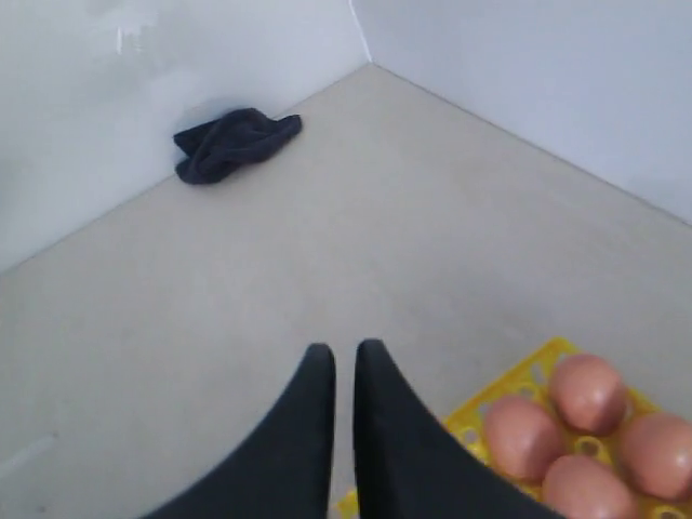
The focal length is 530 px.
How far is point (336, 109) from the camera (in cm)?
85.6
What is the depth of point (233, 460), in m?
0.07
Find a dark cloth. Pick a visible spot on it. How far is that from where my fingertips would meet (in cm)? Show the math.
Where the fingertips would meet: at (341, 378), depth ~ 12.0 cm
Dark cloth: at (234, 144), depth ~ 80.1 cm
Forward = object depth - fingertip depth = 80.1 - 12.0 = 68.1 cm
Right of the fingertips ~ -16.5 cm
Down from the fingertips ~ -17.1 cm
Distance = sqrt(forward**2 + right**2 + down**2) = sqrt(68.1**2 + (-16.5)**2 + (-17.1)**2) = 72.1 cm
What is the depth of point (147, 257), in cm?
72.5
